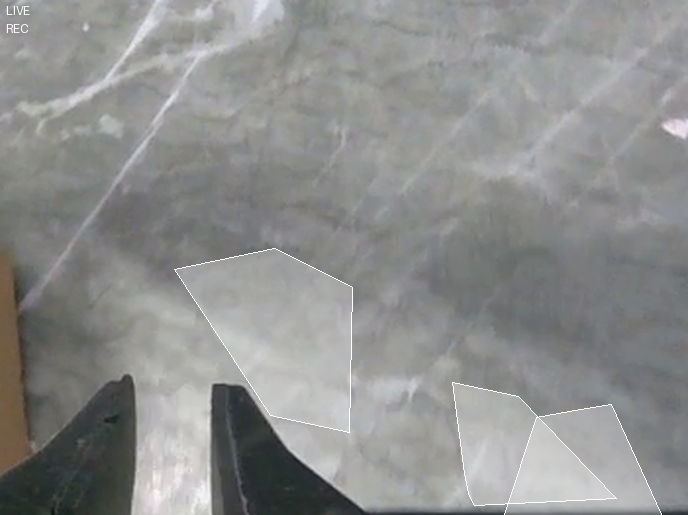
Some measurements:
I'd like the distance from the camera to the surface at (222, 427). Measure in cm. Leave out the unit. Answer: 11.4
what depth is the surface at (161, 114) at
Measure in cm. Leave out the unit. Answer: 23.0
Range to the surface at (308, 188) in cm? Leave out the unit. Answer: 21.7
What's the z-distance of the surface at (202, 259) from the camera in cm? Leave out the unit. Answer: 22.6
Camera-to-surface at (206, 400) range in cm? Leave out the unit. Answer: 22.5
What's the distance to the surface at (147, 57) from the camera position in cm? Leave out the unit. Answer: 23.2
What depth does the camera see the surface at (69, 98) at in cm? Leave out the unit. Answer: 24.0
